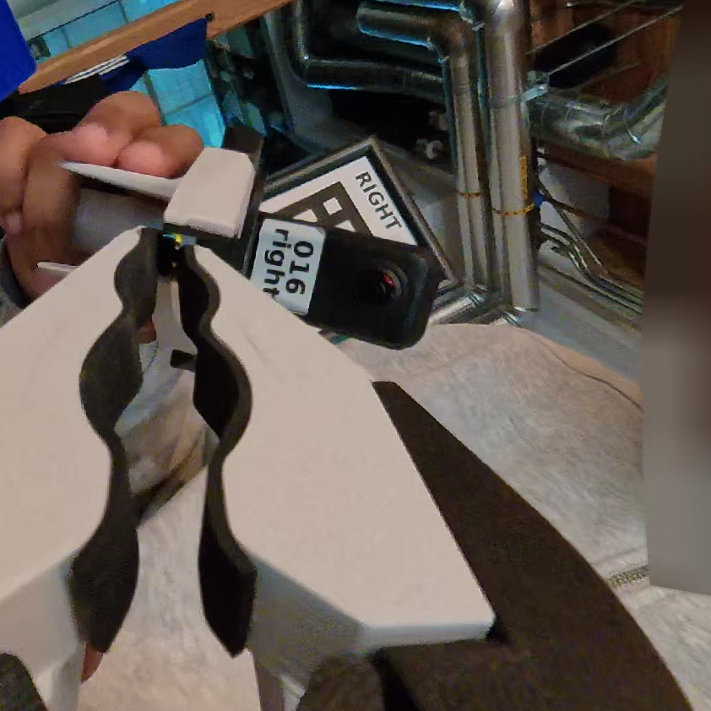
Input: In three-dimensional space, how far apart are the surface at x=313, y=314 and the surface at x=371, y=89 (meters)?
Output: Around 4.032m.
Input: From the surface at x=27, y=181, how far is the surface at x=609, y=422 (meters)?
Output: approx 0.354m
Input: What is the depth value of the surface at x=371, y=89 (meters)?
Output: Somewhere near 4.027m.
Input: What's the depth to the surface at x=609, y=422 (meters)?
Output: Depth: 0.448m.
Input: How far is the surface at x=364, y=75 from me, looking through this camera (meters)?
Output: Close to 3.970m.
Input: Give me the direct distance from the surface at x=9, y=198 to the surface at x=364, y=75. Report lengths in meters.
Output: I'd say 4.066m.
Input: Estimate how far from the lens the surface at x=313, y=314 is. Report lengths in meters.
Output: Somewhere near 0.308m.
